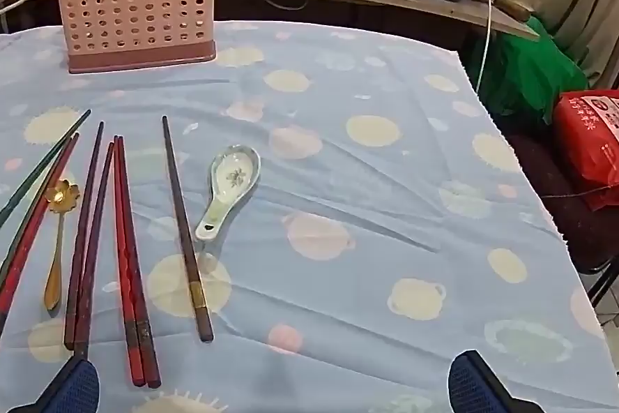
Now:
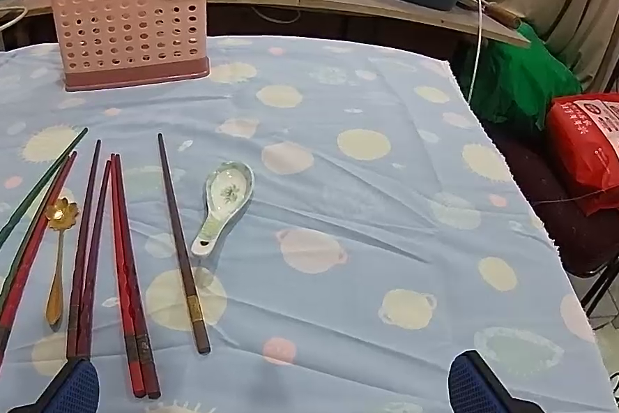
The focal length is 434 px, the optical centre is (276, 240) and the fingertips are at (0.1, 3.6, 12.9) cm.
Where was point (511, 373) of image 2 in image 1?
[523, 365]
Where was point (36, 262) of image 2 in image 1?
[35, 245]
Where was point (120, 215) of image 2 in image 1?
[123, 197]
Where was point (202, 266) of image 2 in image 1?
[206, 251]
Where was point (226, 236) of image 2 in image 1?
[231, 220]
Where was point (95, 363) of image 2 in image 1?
[95, 359]
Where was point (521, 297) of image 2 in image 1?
[530, 289]
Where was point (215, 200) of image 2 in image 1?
[220, 184]
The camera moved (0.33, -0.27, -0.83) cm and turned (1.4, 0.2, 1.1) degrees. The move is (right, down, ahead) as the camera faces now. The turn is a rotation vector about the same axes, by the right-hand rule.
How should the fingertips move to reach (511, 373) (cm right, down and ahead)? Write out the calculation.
In image 1: (523, 365)
Lens distortion: too large to triangulate
Estimated depth: about 24.6 cm
Right of the camera: about 15.5 cm
Down from the camera: about 8.8 cm
Offset = (right, down, depth) - fingertips = (15.5, 8.8, 24.6) - (0.1, 3.6, 12.9) = (15.4, 5.2, 11.7) cm
Between the fingers? no
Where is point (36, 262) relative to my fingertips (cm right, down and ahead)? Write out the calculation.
In image 1: (35, 245)
Lens distortion: too large to triangulate
Estimated depth: about 28.9 cm
Right of the camera: about -18.0 cm
Down from the camera: about 1.7 cm
Offset = (right, down, depth) - fingertips = (-18.0, 1.7, 28.9) - (0.1, 3.6, 12.9) = (-18.1, -1.9, 16.0) cm
Between the fingers? no
